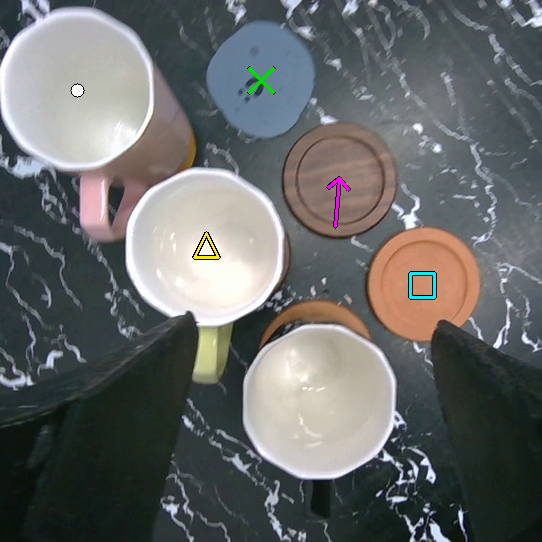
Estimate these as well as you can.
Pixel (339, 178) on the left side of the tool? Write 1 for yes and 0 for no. 0
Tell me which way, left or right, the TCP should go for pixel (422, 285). Right.
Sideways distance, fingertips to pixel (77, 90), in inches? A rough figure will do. Left: 6 inches.
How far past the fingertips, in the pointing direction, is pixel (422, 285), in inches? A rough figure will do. Around 5 inches.
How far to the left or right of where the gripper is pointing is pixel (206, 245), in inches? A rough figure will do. Left: 3 inches.
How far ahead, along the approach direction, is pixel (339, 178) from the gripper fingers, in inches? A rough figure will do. Around 8 inches.
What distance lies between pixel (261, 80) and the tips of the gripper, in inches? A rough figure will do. Around 10 inches.
